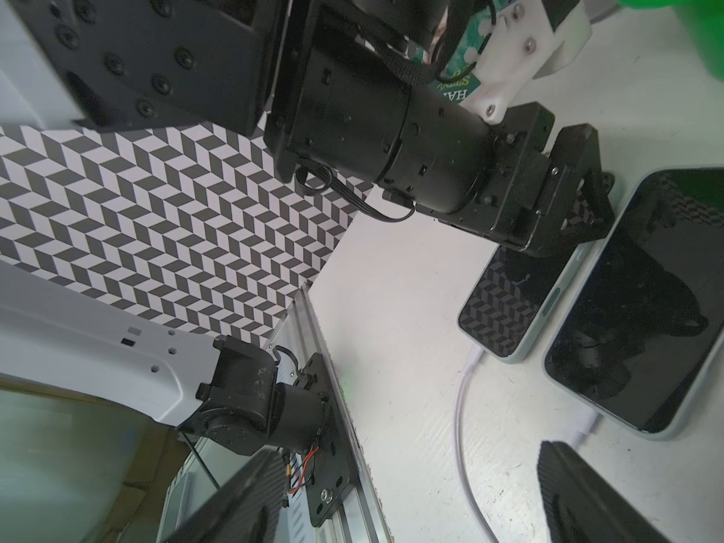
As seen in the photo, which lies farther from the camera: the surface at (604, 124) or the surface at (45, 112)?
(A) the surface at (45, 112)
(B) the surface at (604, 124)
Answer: B
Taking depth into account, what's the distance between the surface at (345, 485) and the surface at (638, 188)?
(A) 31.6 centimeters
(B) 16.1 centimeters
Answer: A
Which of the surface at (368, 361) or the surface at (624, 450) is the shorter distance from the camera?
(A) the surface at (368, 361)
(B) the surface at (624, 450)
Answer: B
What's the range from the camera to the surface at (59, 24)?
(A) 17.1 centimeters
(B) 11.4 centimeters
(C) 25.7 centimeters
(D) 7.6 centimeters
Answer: B
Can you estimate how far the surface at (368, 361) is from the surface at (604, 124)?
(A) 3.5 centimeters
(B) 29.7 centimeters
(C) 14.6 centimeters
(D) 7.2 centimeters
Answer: B
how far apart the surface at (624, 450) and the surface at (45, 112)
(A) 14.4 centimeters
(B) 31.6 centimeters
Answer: B
